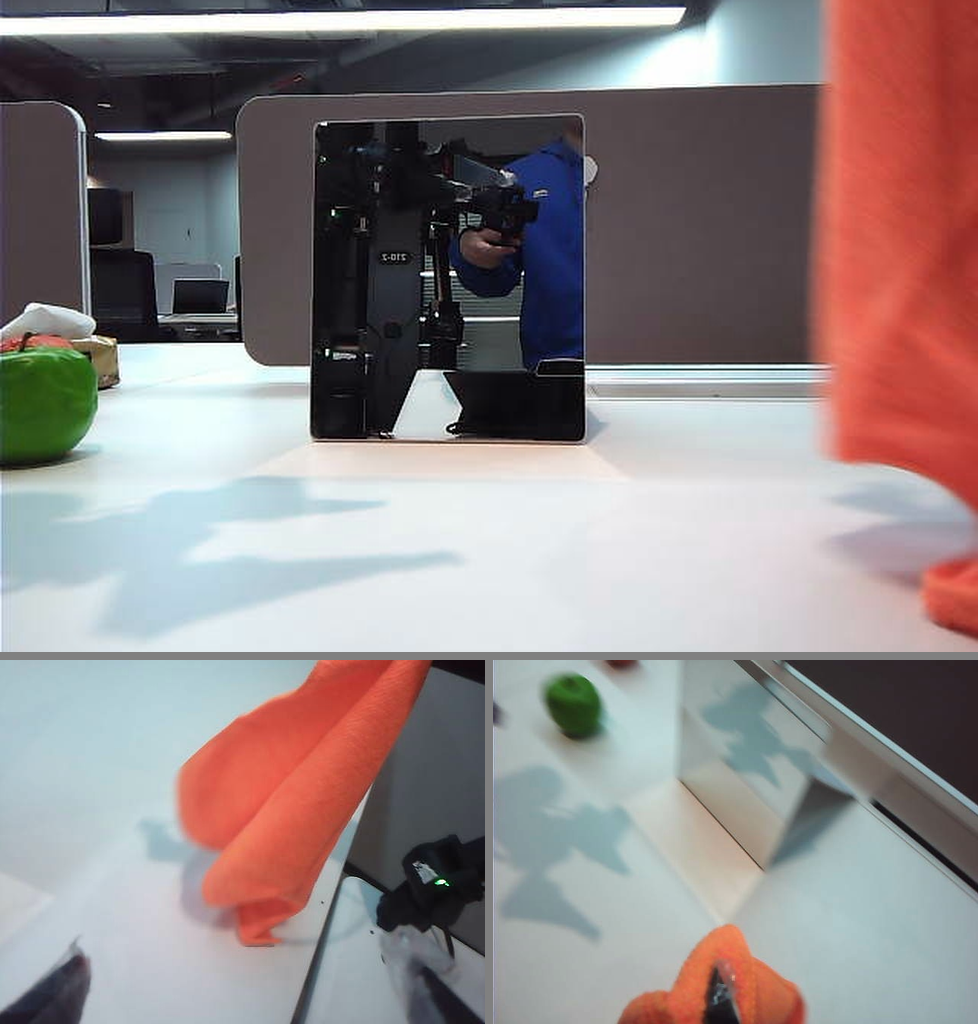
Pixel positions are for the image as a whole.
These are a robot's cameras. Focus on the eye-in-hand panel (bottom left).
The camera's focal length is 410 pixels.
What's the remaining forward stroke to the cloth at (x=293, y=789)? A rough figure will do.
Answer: around 17 centimetres
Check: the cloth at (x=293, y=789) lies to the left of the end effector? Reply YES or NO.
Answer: NO
